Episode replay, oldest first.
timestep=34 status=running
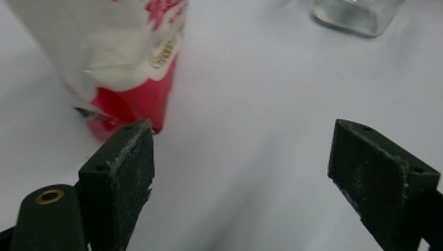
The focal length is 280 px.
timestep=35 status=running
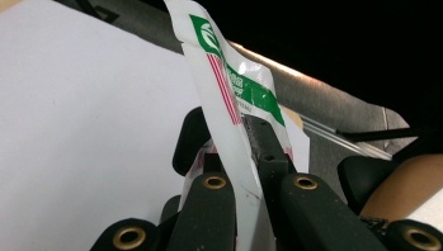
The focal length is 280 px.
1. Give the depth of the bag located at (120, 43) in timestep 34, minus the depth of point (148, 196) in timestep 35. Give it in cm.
-20.2 cm
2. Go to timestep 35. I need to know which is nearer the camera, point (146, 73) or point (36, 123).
point (36, 123)
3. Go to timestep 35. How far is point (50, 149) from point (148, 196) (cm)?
about 12.2 cm
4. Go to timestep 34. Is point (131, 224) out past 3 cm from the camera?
yes
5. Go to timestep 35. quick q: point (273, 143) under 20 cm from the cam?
yes
